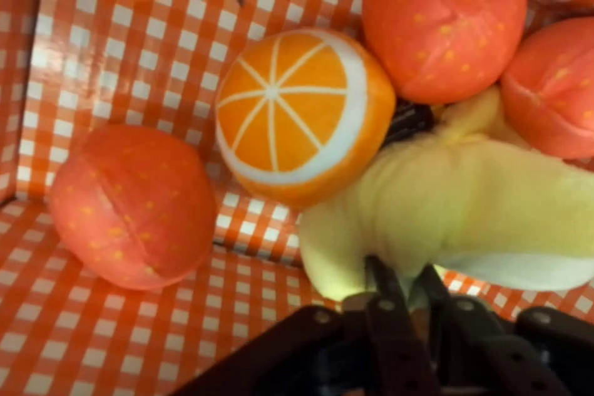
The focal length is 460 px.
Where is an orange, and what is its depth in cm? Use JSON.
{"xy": [303, 119], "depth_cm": 13.3}
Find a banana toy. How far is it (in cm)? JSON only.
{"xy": [492, 201], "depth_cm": 14.5}
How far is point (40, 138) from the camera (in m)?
0.161
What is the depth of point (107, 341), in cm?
14.0
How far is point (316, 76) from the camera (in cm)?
13.2
